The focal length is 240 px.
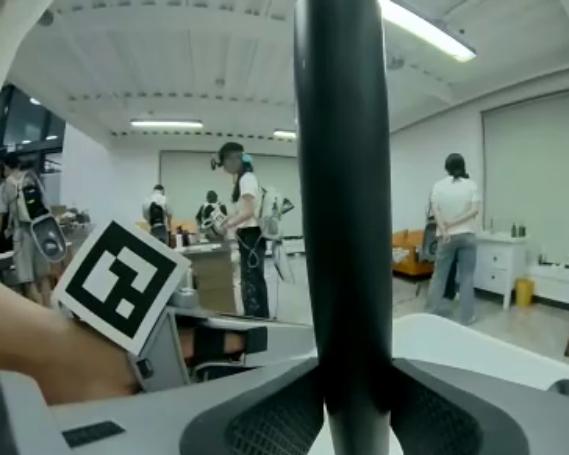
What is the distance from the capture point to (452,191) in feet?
5.448

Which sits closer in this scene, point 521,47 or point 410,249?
point 521,47

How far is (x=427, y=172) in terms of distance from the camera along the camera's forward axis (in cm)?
327.2

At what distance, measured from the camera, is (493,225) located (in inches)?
86.61

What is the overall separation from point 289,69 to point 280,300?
9.089ft

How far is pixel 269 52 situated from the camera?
2.379m

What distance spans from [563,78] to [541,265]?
2.218 metres

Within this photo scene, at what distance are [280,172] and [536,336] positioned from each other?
517.7 centimetres

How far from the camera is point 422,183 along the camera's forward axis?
132.68 inches

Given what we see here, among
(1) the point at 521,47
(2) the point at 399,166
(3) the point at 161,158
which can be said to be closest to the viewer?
(1) the point at 521,47

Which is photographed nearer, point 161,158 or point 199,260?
point 199,260

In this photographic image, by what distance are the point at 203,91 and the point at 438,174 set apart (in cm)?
368.8

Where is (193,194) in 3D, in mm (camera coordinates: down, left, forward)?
(-687, 1946, 5174)

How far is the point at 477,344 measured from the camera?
20.58 inches

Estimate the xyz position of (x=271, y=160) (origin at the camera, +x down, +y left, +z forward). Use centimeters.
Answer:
(-146.6, 32.6, 527.2)

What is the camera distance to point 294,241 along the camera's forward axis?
572.0cm

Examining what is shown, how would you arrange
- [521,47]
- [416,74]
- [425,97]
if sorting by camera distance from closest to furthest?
[521,47] → [416,74] → [425,97]

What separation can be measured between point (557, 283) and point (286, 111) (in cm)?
442.5

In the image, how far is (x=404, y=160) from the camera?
3.759m

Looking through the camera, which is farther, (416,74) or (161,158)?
(161,158)

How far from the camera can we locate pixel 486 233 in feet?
6.552

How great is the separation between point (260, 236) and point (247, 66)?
2134 millimetres

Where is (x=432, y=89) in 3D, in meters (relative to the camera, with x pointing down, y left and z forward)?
(-1.789, -1.705, 2.322)
